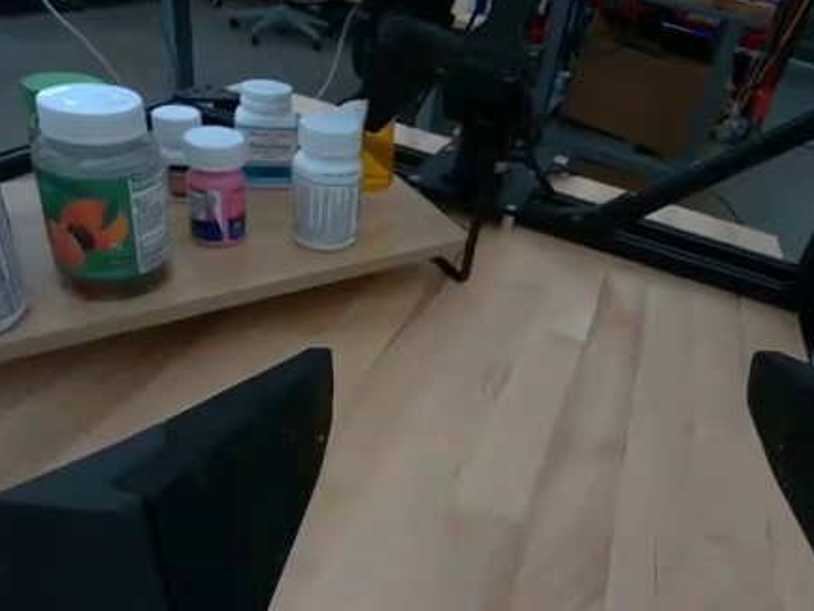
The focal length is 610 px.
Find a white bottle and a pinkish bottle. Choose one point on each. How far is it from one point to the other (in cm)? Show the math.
White bottle: at (328, 166), depth ≈ 42.9 cm
Pinkish bottle: at (215, 146), depth ≈ 39.9 cm
Gap across the image ≈ 6.7 cm
Depth gap = 42.9 - 39.9 = 3.0 cm
Straight-line distance = sqrt(gap across the image^2 + depth gap^2) = sqrt(6.7^2 + 3.0^2) = 7.3 cm
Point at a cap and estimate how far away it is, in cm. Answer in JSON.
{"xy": [89, 112], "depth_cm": 31.1}
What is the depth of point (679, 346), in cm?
53.4
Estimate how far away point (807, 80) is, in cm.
513.2
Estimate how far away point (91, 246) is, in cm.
33.8
